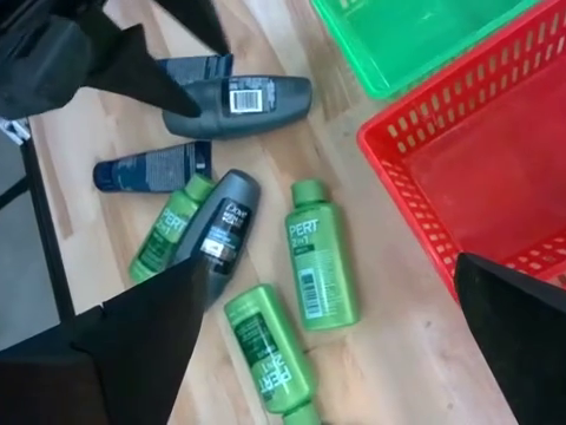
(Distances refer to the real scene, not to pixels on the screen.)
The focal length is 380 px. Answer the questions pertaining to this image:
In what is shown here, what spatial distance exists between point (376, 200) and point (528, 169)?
93mm

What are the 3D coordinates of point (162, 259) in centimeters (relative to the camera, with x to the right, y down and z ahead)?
(-9.1, 3.5, 29.7)

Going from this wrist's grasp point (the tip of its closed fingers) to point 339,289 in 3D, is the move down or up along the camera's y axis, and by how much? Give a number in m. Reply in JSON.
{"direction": "down", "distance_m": 0.030}

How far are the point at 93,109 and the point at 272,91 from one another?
21.2cm

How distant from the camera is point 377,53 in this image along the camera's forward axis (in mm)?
269

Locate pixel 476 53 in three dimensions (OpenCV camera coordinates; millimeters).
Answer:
(99, -81, 190)

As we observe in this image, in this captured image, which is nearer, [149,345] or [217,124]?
[149,345]

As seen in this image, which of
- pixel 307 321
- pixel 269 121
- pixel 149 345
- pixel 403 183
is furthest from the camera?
pixel 269 121

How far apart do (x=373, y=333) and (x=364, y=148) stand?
12.3 cm

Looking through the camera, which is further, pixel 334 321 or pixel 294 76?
pixel 294 76

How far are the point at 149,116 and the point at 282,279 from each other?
0.645 feet

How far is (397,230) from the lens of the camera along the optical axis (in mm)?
251

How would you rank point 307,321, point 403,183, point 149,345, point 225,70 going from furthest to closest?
point 225,70 > point 307,321 > point 403,183 > point 149,345

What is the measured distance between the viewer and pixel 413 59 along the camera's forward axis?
0.845ft

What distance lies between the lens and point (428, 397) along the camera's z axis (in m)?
0.231

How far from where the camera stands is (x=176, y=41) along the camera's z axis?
0.354m

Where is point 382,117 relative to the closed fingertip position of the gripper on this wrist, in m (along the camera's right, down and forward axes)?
(0.038, -0.070, 0.098)

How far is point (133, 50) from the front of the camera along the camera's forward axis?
18.7 cm

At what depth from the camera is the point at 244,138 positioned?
0.309 metres

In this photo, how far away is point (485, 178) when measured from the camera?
0.231m

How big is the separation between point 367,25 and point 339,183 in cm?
11.8

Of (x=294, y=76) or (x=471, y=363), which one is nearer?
(x=471, y=363)

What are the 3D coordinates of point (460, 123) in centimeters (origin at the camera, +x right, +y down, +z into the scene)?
(11.4, -5.7, 24.0)

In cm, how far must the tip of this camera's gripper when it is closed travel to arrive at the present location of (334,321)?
13.8

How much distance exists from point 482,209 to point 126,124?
311mm

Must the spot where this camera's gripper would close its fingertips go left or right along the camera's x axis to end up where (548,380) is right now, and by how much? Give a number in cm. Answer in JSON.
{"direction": "right", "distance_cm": 3.5}

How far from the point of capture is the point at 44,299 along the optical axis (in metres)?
1.625
